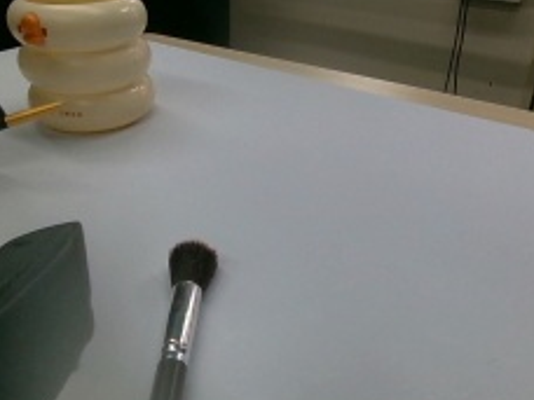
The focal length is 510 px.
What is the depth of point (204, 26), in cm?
145.8
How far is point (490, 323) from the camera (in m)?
0.236
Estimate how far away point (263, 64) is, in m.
0.645
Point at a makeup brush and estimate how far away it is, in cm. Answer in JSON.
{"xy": [193, 256], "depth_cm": 25.2}
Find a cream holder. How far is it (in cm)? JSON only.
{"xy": [73, 24], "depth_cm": 35.8}
